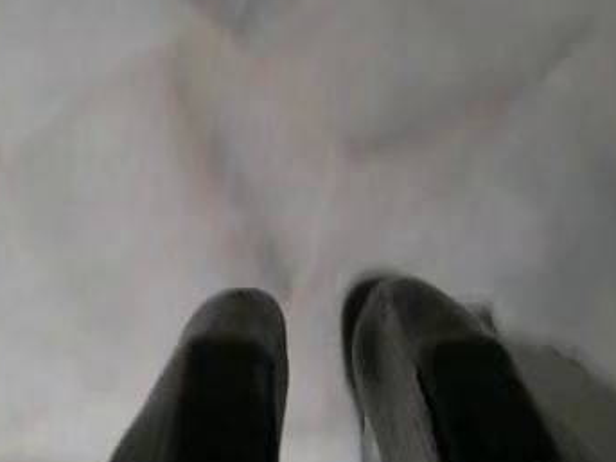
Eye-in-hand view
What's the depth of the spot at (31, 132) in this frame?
26.3in.
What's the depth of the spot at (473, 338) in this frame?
3.0in.
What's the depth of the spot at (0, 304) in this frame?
26.0in.
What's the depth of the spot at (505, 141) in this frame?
25.8in.
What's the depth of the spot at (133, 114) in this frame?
26.3in.
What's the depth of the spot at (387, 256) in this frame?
25.6in.
